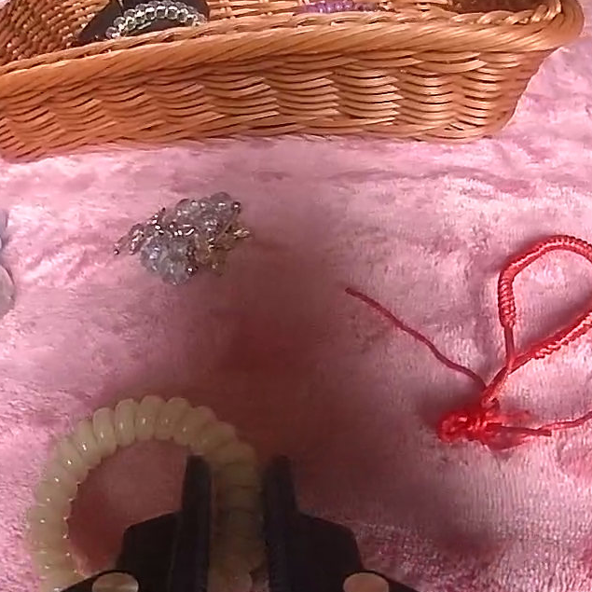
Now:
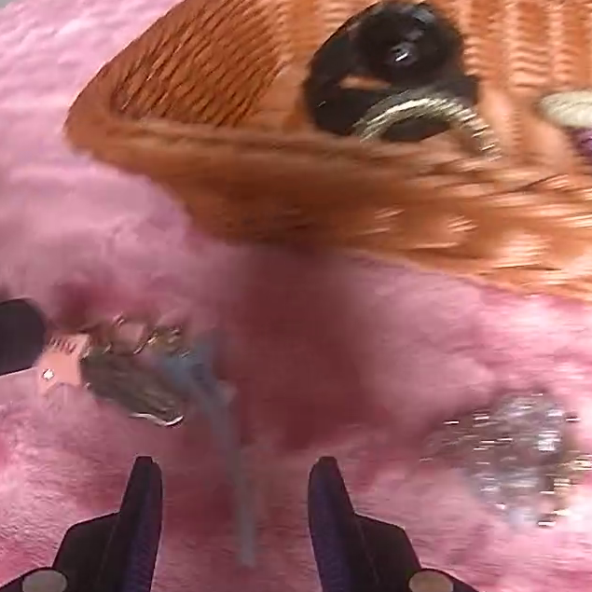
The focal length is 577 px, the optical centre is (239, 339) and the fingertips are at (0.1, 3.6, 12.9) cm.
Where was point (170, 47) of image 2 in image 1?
out of view
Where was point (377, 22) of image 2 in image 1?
out of view
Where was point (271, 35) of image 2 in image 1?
[80, 21]
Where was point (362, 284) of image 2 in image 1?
[104, 165]
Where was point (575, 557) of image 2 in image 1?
[231, 299]
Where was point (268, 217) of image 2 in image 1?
[37, 128]
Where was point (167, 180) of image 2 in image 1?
out of view
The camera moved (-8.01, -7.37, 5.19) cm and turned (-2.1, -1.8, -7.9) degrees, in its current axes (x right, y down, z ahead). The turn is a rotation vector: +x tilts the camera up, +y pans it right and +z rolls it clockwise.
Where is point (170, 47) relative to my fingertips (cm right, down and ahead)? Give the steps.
In image 1: out of view, so can't triangulate
Depth ~ 20.5 cm
Right of the camera ~ -2.7 cm
Down from the camera ~ -11.5 cm
From the fingertips = (right, down, depth) - fingertips = (-2.7, -11.5, 20.5) - (0.1, 3.6, 12.9) = (-2.8, -15.1, 7.6) cm
Is that point where the fingertips would close? no
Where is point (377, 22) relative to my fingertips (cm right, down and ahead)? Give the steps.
In image 1: out of view, so can't triangulate
Depth ~ 21.0 cm
Right of the camera ~ 5.8 cm
Down from the camera ~ -13.2 cm
From the fingertips = (right, down, depth) - fingertips = (5.8, -13.2, 21.0) - (0.1, 3.6, 12.9) = (5.7, -16.8, 8.1) cm
Is that point where the fingertips would close? no
